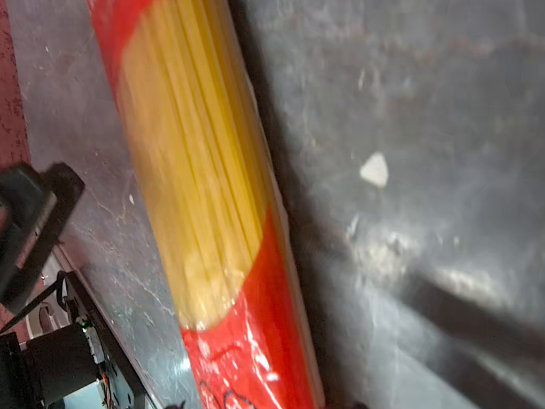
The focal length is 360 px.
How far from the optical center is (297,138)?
0.414 feet

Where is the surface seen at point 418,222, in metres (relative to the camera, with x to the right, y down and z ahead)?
(0.039, 0.005, 0.099)

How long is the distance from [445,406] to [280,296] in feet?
0.182

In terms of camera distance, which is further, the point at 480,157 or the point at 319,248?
the point at 319,248

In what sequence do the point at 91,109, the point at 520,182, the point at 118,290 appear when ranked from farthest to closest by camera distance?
the point at 118,290, the point at 91,109, the point at 520,182

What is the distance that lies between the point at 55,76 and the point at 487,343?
37.4cm

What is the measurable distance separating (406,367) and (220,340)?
6.3 centimetres

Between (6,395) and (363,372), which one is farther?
(6,395)

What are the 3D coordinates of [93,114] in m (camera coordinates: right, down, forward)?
(-0.136, -0.063, 0.271)

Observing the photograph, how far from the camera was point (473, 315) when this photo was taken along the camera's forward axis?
0.303 ft

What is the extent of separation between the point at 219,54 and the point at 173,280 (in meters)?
0.082

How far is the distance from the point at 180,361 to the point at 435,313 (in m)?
0.186

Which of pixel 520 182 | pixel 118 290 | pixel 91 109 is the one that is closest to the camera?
pixel 520 182

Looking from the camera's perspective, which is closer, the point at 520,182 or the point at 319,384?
the point at 520,182

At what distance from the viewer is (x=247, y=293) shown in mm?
116

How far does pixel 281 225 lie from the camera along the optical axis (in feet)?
0.399

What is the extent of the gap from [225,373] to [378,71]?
0.108m

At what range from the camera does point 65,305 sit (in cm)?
41.1

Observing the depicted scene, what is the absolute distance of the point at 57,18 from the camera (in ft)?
0.963

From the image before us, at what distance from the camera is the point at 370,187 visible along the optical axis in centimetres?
10.9

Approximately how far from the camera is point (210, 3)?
0.395ft

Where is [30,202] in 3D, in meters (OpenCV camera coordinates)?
(-0.089, 0.000, 0.129)

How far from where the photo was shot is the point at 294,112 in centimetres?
12.5
